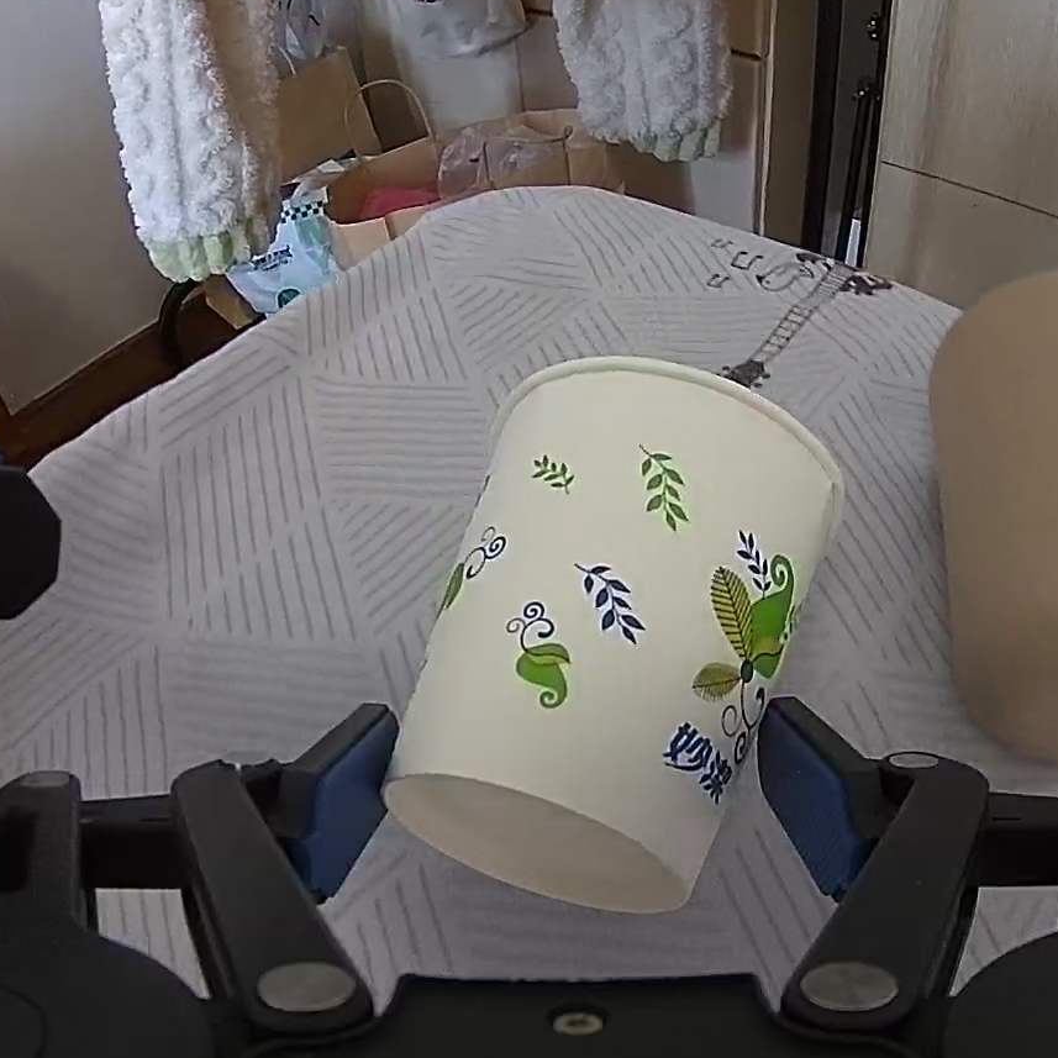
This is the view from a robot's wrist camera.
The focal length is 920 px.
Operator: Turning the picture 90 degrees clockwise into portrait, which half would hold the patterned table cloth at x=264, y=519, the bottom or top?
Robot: top
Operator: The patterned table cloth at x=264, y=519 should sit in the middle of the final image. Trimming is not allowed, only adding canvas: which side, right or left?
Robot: left
